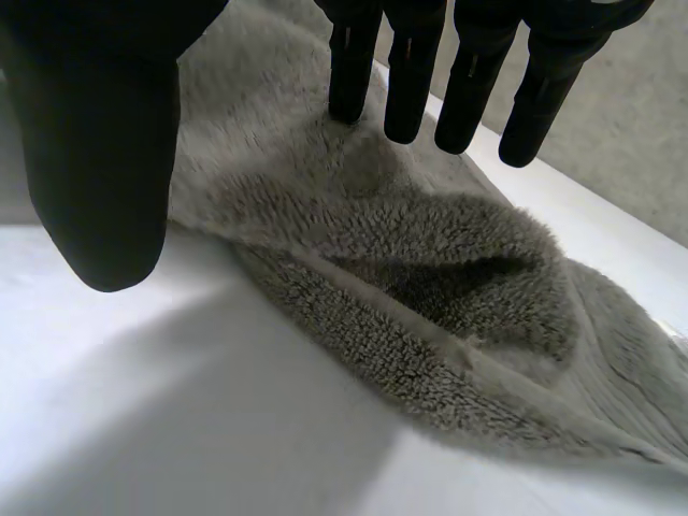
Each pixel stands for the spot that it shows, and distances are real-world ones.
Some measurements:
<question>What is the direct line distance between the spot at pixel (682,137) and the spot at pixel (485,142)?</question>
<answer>about 23.5 centimeters</answer>
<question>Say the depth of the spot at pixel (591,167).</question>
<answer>about 57.5 centimeters</answer>
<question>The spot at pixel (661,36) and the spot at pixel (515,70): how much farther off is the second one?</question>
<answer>about 9.0 centimeters</answer>
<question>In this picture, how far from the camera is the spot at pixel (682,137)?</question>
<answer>about 51.5 centimeters</answer>
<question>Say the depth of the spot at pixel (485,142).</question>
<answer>about 54.3 centimeters</answer>
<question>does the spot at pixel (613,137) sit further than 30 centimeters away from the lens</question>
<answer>yes</answer>
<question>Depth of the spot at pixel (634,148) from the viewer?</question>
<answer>about 54.3 centimeters</answer>
